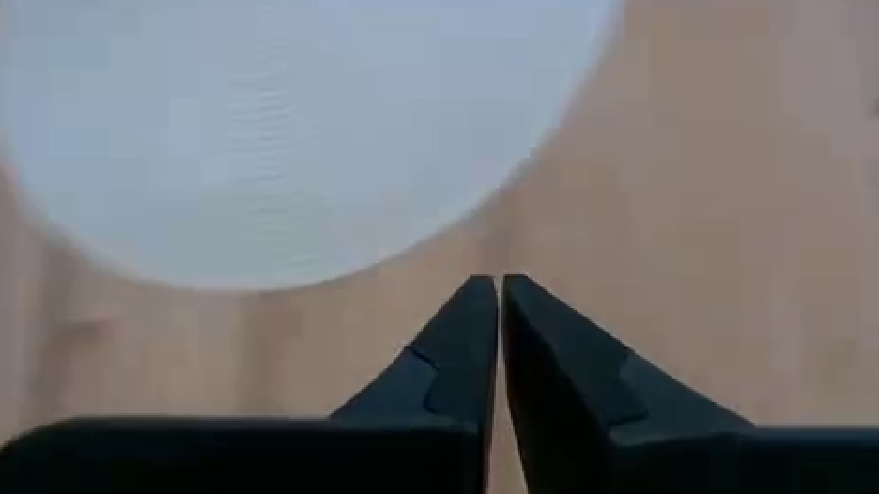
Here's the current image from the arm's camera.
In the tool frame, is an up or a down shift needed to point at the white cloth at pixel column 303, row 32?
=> It's up.
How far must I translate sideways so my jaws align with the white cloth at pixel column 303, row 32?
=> About 3.3 inches to the left, I think.
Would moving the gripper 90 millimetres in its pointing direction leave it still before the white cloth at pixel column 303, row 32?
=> yes
